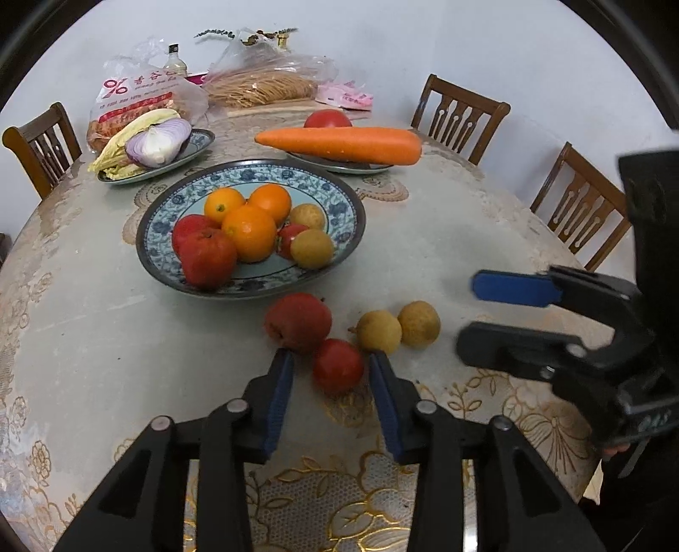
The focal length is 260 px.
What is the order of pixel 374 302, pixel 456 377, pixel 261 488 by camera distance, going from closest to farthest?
pixel 261 488
pixel 456 377
pixel 374 302

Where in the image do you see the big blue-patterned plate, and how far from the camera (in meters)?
(251, 178), 0.230 meters

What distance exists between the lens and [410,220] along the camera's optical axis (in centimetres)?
23.2

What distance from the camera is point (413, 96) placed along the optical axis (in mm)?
1108

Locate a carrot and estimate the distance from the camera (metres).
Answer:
[343, 144], 0.241 metres

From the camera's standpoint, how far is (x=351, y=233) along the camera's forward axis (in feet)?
0.587

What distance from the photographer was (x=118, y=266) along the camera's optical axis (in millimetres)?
153

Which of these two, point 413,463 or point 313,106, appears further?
point 313,106

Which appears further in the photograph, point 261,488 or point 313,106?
point 313,106

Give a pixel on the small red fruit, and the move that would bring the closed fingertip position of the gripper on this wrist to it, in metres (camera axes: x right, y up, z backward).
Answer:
(338, 370), offset (0.004, 0.000, 0.021)

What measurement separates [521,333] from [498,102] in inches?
43.13

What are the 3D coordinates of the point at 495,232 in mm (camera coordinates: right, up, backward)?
(192, 66, -250)

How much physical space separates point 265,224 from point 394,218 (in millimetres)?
130

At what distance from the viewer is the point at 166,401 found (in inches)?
4.11

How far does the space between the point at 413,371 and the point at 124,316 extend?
181 millimetres

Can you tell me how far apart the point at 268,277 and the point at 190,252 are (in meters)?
0.051

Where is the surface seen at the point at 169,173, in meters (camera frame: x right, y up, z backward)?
(-0.193, 0.141, -0.250)

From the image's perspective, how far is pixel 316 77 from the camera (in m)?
0.509

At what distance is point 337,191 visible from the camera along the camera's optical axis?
8.47 inches

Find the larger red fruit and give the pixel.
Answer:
[298, 322]

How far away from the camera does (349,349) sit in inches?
4.58
